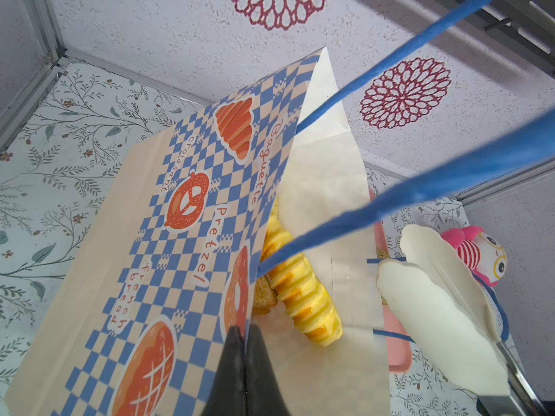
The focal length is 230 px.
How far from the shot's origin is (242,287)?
0.098 m

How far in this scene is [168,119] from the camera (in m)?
0.461

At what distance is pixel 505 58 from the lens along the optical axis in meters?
0.502

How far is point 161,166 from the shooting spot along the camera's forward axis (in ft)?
0.681

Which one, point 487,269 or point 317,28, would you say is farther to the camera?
point 487,269

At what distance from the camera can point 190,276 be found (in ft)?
0.449

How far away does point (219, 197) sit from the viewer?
155mm

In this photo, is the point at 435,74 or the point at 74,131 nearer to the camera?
the point at 74,131

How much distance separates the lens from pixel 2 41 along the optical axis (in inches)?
13.08

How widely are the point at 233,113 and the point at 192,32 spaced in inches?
15.03

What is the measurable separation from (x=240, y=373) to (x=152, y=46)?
22.82 inches

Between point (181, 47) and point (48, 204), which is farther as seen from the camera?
point (181, 47)

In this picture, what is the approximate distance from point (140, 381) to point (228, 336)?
3.06 inches

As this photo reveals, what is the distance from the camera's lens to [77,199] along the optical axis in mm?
328

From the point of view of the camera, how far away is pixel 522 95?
567 millimetres

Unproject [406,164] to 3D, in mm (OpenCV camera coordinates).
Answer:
(377, -122, 756)

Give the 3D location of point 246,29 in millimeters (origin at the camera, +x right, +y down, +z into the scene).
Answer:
(-62, -317, 437)

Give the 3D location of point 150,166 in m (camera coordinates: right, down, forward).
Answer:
(-0.128, -0.039, 0.217)

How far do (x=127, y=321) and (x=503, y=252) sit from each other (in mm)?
804

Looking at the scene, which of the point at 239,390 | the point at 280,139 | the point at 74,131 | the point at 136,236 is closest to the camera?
the point at 239,390

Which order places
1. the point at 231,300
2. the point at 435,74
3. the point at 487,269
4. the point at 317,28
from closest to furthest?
1. the point at 231,300
2. the point at 317,28
3. the point at 435,74
4. the point at 487,269

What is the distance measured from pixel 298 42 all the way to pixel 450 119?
1.363ft

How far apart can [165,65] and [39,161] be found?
0.996ft
